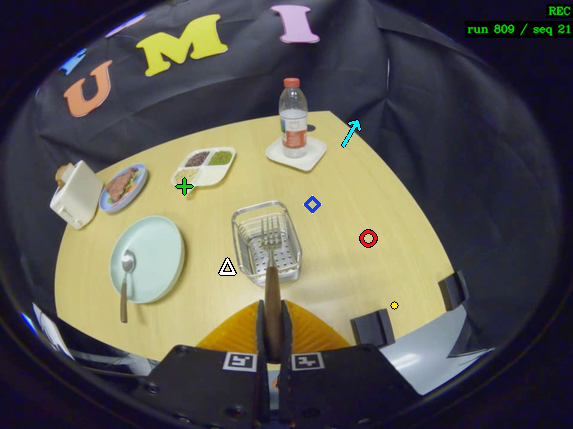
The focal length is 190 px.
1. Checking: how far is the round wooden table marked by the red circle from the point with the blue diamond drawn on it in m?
0.130 m
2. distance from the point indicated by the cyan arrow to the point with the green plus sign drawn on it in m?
0.853 m
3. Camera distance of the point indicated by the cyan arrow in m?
0.810 m
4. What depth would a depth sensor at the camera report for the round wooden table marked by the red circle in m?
0.313 m
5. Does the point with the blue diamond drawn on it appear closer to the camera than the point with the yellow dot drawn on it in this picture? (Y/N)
N
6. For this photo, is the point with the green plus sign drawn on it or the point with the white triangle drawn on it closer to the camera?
the point with the white triangle drawn on it
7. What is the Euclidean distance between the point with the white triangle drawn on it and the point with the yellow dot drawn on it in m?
0.281 m
